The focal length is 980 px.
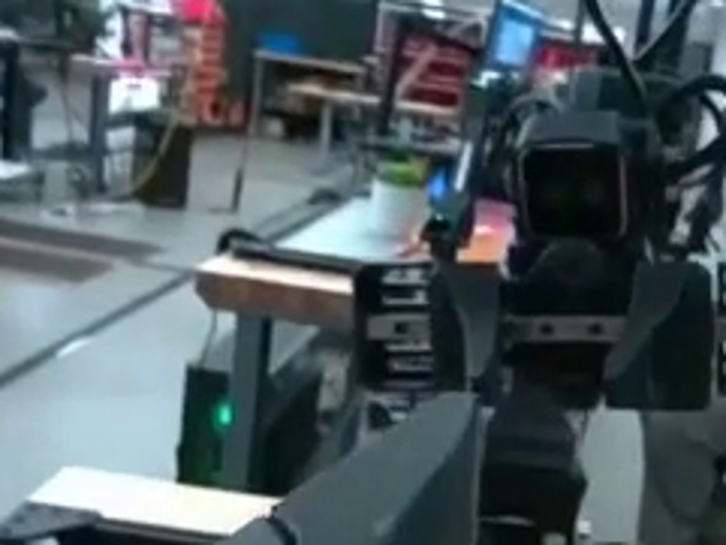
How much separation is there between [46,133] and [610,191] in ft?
19.24

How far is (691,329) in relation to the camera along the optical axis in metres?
0.38

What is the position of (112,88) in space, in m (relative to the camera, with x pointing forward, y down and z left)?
(5.756, -1.006, 1.314)

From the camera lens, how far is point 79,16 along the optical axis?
565.9cm

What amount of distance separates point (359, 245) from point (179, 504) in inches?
48.43

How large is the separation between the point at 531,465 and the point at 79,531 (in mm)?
367

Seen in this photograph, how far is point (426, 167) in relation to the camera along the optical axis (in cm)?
232.8

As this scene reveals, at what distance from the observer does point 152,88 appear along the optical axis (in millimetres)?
5706

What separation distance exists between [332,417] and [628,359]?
2.31 metres

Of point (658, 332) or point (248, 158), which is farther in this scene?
point (248, 158)

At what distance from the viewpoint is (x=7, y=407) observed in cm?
335.3

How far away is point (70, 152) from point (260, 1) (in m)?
1.39

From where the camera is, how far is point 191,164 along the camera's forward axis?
18.924ft

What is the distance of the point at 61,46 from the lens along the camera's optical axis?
224.58 inches

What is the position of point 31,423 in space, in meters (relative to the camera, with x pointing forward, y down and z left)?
(3.263, 0.460, 0.976)

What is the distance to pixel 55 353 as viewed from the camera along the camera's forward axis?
3.90 meters

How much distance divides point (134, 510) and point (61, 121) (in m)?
5.34

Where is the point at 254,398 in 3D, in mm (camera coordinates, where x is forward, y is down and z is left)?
(2056, 254, 204)

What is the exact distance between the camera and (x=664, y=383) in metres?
0.38
